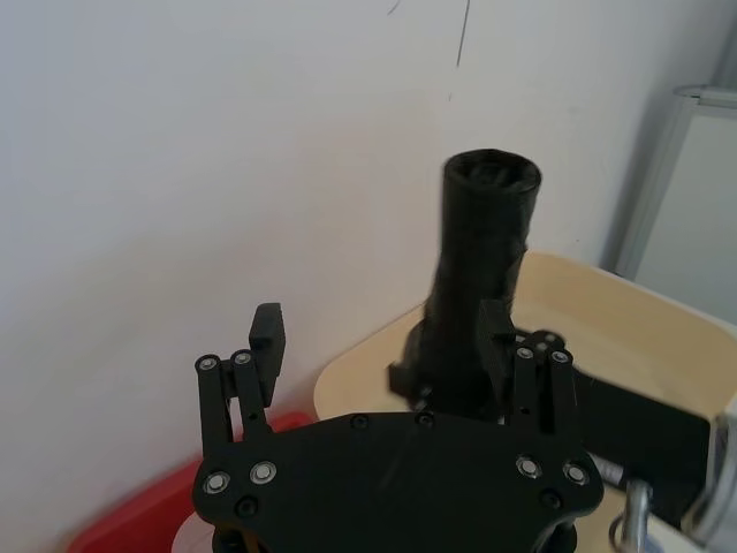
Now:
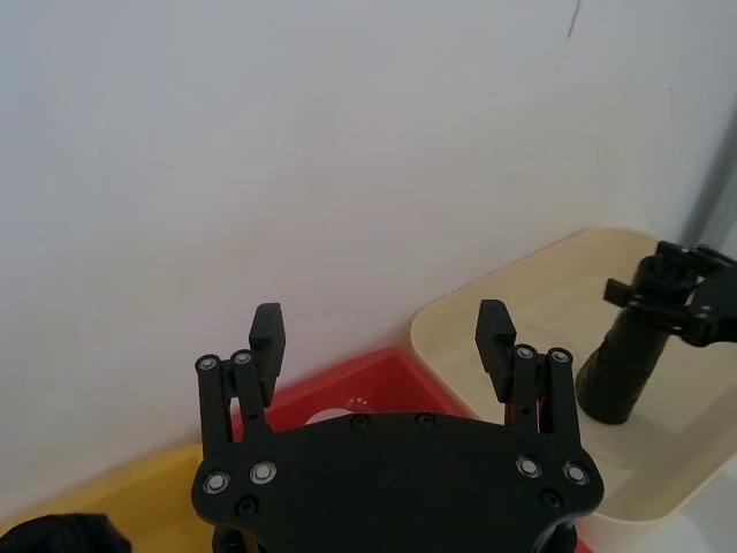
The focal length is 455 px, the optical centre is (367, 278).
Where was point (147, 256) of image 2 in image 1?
out of view
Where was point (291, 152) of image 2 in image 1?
[123, 214]
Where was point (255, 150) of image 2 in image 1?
[68, 216]
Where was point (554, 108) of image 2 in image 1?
[451, 138]
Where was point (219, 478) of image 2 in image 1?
on the gripper
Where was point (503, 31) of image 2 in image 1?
[380, 61]
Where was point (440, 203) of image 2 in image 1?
[331, 249]
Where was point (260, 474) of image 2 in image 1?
on the gripper
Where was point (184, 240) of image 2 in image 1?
out of view
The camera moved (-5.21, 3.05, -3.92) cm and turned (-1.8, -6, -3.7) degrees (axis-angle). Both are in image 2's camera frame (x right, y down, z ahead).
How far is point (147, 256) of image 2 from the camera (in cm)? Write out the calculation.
Same point in image 1: out of view, so can't triangulate
Depth by eye ≈ 26.3 cm
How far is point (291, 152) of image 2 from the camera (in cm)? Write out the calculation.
Same point in image 1: (123, 214)
Lens distortion: small
Without the rotation = (123, 214) rotated by (1.8, 6, 3.7) degrees = (185, 189)
Shift in x = 185 − 291 = -106 px
Pixels from centre = 185 − 367 = -182 px
Depth = (focal length × move right − pixels from centre × move ahead) / shift = (455 × (-5.21) − (-182) × (-3.92)) / (-106) = (-2370.55 − 713.44) / (-106) = -3083.99 / (-106) = 29.1 cm
